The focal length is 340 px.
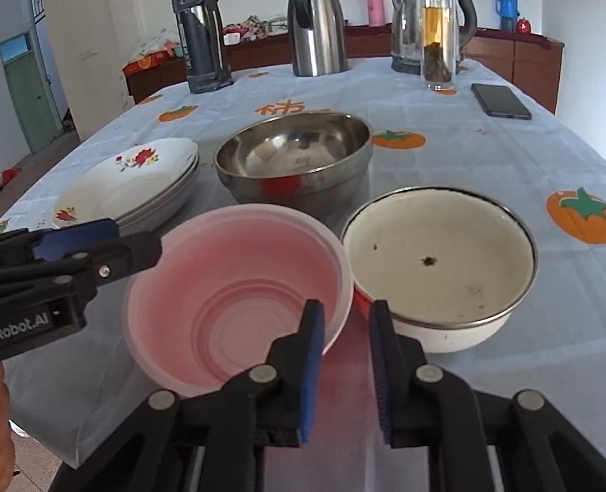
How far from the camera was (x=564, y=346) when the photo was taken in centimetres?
14.1

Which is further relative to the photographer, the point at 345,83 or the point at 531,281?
the point at 345,83

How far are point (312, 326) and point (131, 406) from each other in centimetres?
14.1

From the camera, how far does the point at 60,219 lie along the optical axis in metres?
0.271

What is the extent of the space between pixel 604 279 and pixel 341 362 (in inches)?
7.67

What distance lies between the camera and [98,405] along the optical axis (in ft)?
0.541

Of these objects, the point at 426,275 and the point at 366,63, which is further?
the point at 366,63

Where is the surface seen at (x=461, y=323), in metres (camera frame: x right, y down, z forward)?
(0.064, 0.033, 0.124)

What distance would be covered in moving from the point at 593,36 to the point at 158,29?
11.712ft

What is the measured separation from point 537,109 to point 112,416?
63.3 cm

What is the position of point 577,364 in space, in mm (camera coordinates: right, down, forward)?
(150, 70, 130)

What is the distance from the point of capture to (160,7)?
2.342 metres

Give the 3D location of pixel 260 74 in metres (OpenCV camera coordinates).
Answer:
(-0.123, -0.446, 0.789)

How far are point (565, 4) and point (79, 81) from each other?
188.66 inches

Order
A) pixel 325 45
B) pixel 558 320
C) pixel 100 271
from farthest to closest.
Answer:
pixel 325 45 > pixel 558 320 > pixel 100 271

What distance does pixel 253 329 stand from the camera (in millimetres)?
180

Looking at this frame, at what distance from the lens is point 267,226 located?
17.9 centimetres

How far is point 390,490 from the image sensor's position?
0.114m

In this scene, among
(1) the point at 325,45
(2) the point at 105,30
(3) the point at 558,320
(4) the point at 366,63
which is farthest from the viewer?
(2) the point at 105,30

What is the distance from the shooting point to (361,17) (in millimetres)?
2154

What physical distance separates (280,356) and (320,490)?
0.275 ft

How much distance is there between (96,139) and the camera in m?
0.630
